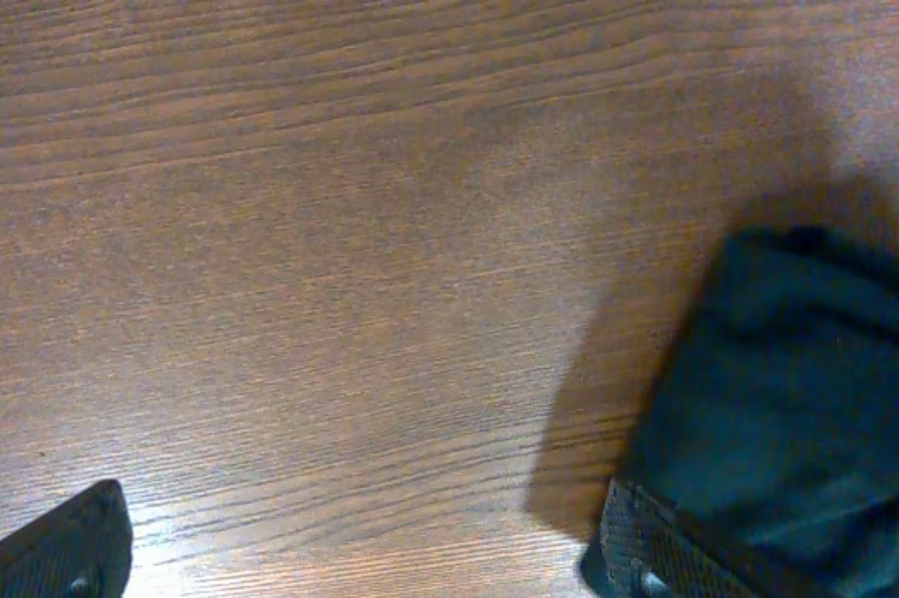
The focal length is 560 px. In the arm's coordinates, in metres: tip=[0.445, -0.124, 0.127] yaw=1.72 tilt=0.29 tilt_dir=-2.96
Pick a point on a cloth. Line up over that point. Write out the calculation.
Cloth: at (776, 440)
Where the gripper would land: (372, 338)
Offset right in the image ≈ 0.153 m
Offset up in the image ≈ -0.033 m
Image right, in the arm's axes = (cos(yaw), sin(yaw)) = (cos(1.72), sin(1.72)) = (-0.149, 0.989)
Image up, in the arm's axes = (-sin(yaw), cos(yaw)) = (-0.989, -0.149)
Move = offset right × image right + offset up × image up = 0.153 × (-0.149, 0.989) + (-0.033) × (-0.989, -0.149) = (0.010, 0.156) m
New position = tip + move = (0.445, -0.124) + (0.010, 0.156) = (0.455, 0.032) m
Length of the move = √(0.010² + 0.156²) = 0.156 m
Lined up already (within 0.02 m)? 0.156 ≥ 0.02, so no
